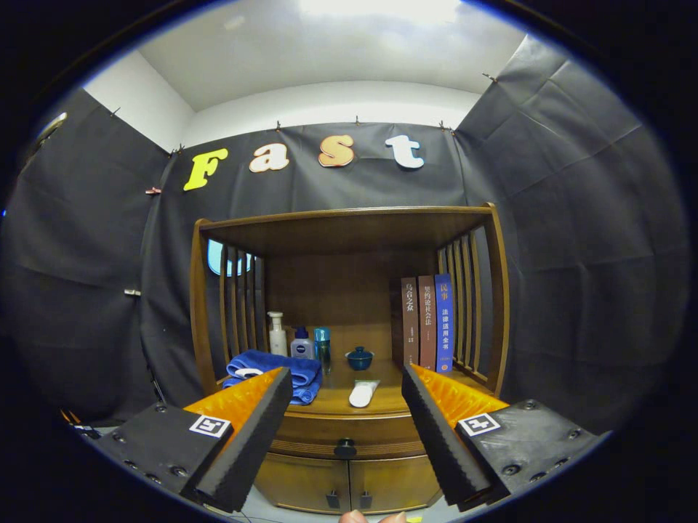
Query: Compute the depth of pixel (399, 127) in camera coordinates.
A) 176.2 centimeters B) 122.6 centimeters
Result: B) 122.6 centimeters
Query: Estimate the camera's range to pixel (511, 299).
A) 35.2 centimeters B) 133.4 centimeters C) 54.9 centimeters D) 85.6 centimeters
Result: D) 85.6 centimeters
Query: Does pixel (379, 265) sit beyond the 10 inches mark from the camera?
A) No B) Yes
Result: B) Yes
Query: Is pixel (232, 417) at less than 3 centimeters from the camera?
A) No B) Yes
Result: A) No
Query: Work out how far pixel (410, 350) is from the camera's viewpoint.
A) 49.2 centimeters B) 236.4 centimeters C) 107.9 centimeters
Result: A) 49.2 centimeters
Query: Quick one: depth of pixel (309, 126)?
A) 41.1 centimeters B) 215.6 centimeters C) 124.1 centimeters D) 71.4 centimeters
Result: C) 124.1 centimeters
